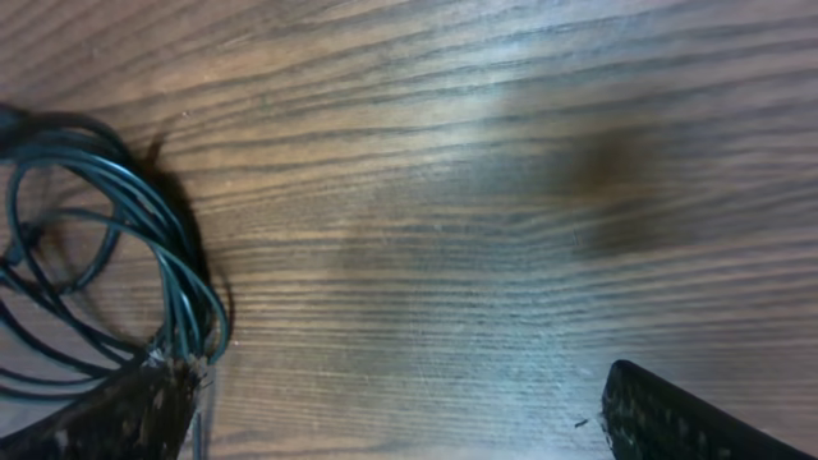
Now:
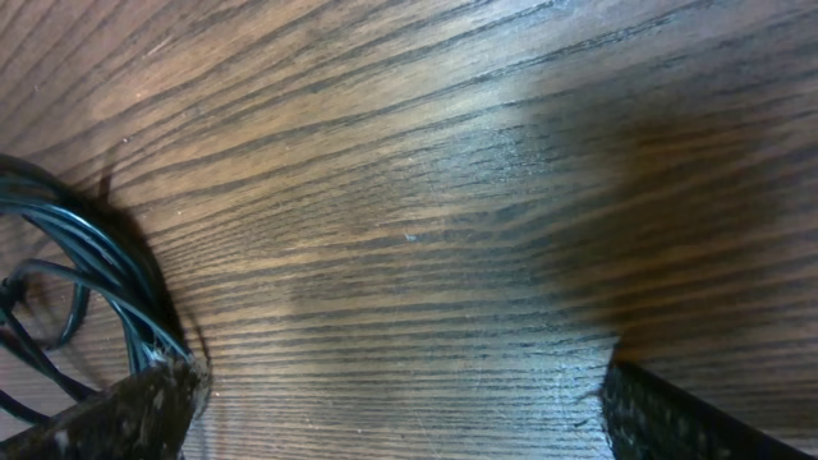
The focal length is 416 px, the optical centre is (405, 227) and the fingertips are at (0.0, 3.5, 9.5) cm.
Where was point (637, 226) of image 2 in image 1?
[610, 237]
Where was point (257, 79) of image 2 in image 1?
[326, 84]
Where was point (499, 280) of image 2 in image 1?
[502, 266]
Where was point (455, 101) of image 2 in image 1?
[491, 130]
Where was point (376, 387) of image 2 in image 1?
[387, 343]
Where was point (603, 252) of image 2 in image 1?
[582, 252]
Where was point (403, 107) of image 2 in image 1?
[448, 127]
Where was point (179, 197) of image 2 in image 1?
[231, 170]
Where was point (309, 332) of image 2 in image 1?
[336, 295]
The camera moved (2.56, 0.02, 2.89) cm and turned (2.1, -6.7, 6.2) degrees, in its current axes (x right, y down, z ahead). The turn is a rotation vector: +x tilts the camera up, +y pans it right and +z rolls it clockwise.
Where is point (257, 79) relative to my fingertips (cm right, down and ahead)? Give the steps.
Same point in image 1: (326, 84)
Lens distortion: small
Corrected for the turn = (326, 84) rotated by (-2.1, 6.7, -6.2) degrees = (362, 110)
Disparity in x = 362 − 257 = 105 px
Pixels from centre = 362 − 405 = -43 px
Depth = (focal length × move right − pixels from centre × move ahead) / disparity = (416 × 2.56 − (-43) × 2.89) / 105 = (1064.96 − (-124.27)) / 105 = 1189.23 / 105 = 11.3 cm
Right of the camera = (x − centre x) × depth / focal length = (257 − 405) × 11.3 / 416 = -4.0 cm
Down from the camera = (y − centre y) × depth / focal length = (79 − 227) × 11.3 / 416 = -4.0 cm
From the fingertips = (right, down, depth) − fingertips = (-4.0, -4.0, 11.3) − (0.0, 3.5, 9.5) = (-4.0, -7.5, 1.8) cm
Between the fingers? no
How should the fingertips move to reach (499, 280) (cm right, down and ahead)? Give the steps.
Same point in image 1: (502, 266)
Lens distortion: small
Corrected for the turn = (502, 266) rotated by (-2.1, 6.7, -6.2) degrees = (560, 269)
Disparity in x = 560 − 499 = 61 px
Pixels from centre = 560 − 405 = 155 px
Depth = (focal length × move right − pixels from centre × move ahead) / disparity = (416 × 2.56 − 155 × 2.89) / 61 = (1064.96 − 447.95) / 61 = 617.01 / 61 = 10.1 cm
Right of the camera = (x − centre x) × depth / focal length = (499 − 405) × 10.1 / 416 = 2.3 cm
Down from the camera = (y − centre y) × depth / focal length = (280 − 227) × 10.1 / 416 = 1.3 cm
From the fingertips = (right, down, depth) − fingertips = (2.3, 1.3, 10.1) − (0.0, 3.5, 9.5) = (2.3, -2.2, 0.6) cm
Between the fingers? no
